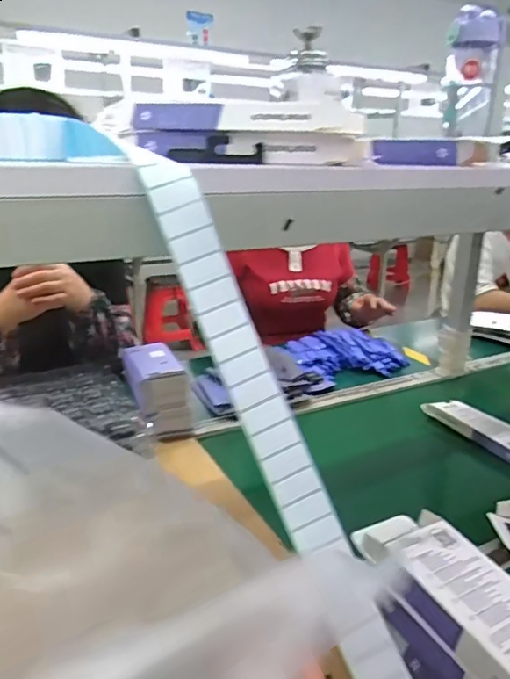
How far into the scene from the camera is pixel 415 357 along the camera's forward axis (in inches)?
51.70

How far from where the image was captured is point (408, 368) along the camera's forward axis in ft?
4.119

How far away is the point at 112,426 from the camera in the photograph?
0.746 metres

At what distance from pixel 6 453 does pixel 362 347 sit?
1.053m

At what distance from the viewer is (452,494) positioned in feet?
3.252

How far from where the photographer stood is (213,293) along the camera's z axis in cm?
34.4

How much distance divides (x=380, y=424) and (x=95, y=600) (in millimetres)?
869

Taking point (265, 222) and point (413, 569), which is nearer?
point (413, 569)

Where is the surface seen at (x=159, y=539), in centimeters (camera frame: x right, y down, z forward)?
(-5.2, 10.8, 29.0)

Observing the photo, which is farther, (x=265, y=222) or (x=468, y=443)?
(x=265, y=222)

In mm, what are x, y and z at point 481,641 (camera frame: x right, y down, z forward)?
(156, 208, 375)

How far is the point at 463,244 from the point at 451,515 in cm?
56.0

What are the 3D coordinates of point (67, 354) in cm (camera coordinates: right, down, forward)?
(-36.4, 2.9, 103.1)

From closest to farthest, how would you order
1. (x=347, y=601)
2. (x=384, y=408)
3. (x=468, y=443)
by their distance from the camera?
(x=347, y=601)
(x=468, y=443)
(x=384, y=408)

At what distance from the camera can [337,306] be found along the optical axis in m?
1.564

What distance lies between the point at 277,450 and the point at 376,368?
0.862m

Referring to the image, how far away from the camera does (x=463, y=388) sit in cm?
122.7

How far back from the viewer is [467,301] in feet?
3.723

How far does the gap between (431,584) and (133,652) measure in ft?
0.845

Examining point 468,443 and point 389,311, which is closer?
point 468,443

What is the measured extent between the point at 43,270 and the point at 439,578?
0.738 m

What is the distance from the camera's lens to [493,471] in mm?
894

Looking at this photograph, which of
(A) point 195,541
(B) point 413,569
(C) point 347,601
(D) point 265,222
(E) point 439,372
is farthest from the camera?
(D) point 265,222
